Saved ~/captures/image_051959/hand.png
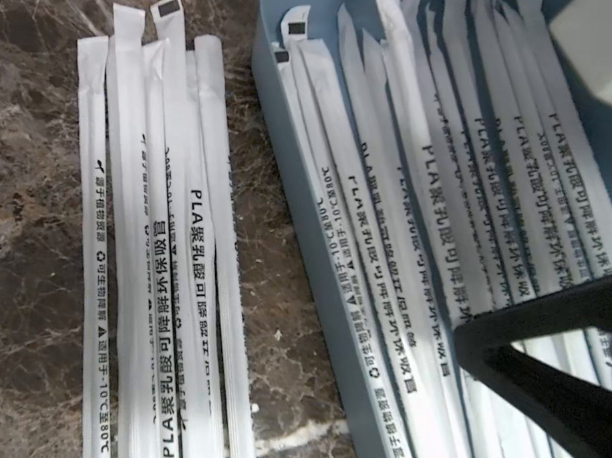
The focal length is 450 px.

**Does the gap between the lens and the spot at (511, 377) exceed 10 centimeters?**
yes

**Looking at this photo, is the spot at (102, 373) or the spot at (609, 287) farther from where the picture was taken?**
the spot at (102, 373)

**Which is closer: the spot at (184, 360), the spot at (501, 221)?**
the spot at (184, 360)

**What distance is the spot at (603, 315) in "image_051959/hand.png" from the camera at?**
13.1 centimeters

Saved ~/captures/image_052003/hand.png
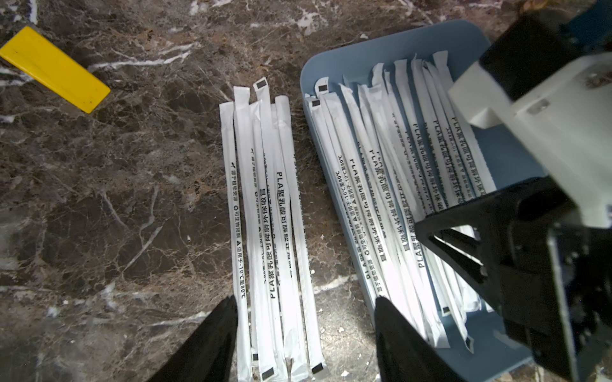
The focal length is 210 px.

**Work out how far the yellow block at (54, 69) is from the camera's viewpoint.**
17.5 centimeters

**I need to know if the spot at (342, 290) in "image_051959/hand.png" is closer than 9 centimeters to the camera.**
no

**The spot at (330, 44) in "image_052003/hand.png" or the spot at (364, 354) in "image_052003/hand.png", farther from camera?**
the spot at (330, 44) in "image_052003/hand.png"

